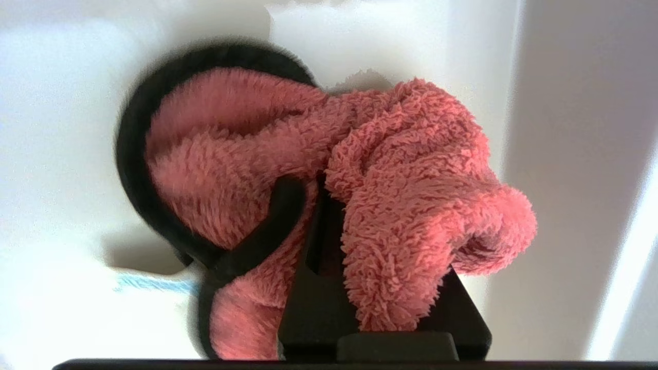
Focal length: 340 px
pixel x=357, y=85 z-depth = 12cm
